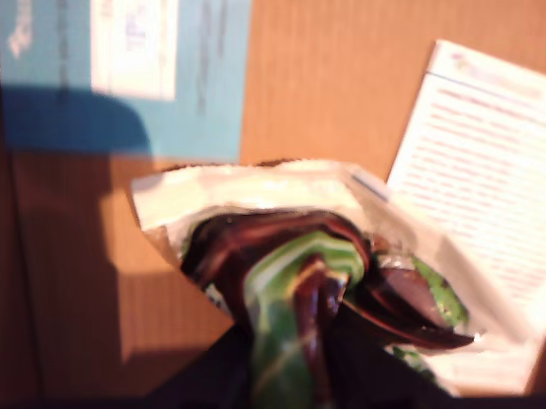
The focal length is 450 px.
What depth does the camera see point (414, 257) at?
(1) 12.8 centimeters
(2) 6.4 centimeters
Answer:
1
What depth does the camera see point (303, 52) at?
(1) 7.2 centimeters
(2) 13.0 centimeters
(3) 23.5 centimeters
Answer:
2
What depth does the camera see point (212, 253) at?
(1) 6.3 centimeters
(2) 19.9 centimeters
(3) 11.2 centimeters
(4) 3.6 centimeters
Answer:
3
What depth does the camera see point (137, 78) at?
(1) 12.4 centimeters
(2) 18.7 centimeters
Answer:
1
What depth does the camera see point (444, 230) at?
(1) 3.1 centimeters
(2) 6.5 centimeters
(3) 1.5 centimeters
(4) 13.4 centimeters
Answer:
4
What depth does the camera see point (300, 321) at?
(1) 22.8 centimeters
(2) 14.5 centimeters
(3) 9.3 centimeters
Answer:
3
